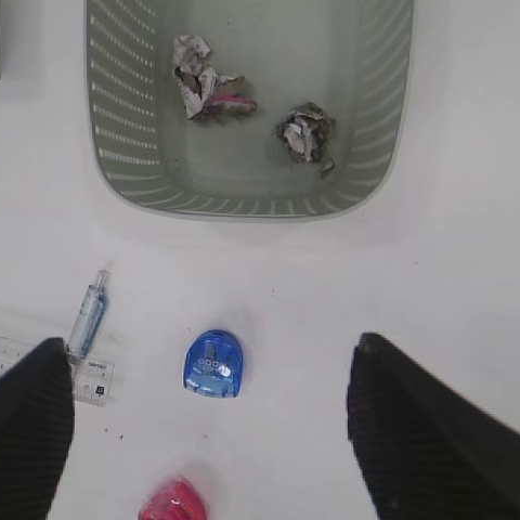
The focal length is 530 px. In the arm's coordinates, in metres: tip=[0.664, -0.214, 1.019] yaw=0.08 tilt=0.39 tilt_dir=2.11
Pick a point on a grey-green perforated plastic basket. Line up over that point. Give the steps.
Grey-green perforated plastic basket: pixel (106, 131)
Going straight down, the gripper lands at: (263, 251)
Error right in the picture ≈ -0.080 m
Error up in the picture ≈ 0.070 m
Picture right, in the arm's axes = (cos(yaw), sin(yaw)) = (cos(0.08), sin(0.08)) = (0.997, 0.080)
Picture up, in the arm's axes = (-sin(yaw), cos(yaw)) = (-0.080, 0.997)
Move = error right * picture right + error up * picture up = -0.080 * (0.997, 0.080) + 0.070 * (-0.080, 0.997) = (-0.085, 0.063) m
New position = tip + move = (0.664, -0.214) + (-0.085, 0.063) = (0.579, -0.151) m
Length of the move = sqrt((-0.085)^2 + 0.063^2) = 0.106 m
Lined up before moving (within 0.02 m)? 0.106 >= 0.02, so no
